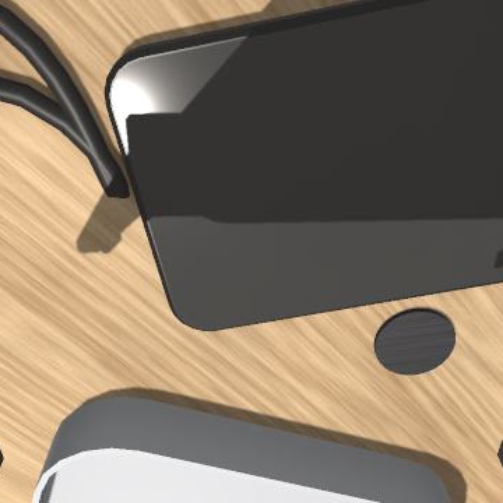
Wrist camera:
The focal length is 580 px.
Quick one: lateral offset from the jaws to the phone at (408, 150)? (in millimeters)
Right 38 mm
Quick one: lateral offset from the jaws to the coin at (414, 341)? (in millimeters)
Right 49 mm
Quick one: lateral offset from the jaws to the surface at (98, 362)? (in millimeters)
Left 46 mm
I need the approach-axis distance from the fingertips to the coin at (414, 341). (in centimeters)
~5.5 cm
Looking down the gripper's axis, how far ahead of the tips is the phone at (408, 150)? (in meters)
~0.053 m
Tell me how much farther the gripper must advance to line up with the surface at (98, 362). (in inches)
~2.2 in
